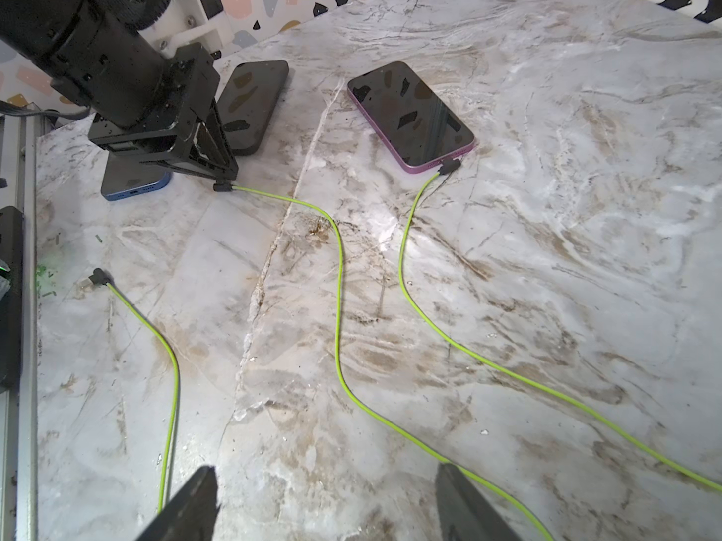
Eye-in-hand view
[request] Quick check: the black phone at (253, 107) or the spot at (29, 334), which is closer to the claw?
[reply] spot at (29, 334)
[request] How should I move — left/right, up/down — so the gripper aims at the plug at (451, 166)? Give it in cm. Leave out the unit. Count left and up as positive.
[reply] -10.6, +4.9
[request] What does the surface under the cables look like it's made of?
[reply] Marble or marble-patterned material
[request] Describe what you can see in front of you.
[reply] Several phones and thin green cables with black connectors lie on a white and brown marble-look surface. One cable reaches the end of a phone with a purple or pink edge, while another black robot gripper is at the upper left, near the other phones. The tips of my own dark gripper show at the bottom of the view.
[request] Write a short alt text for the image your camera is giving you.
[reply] Black robot grippers over a marble-look surface with phones and bright green cables.
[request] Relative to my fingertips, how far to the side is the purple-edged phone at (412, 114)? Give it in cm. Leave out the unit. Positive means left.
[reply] -8.0
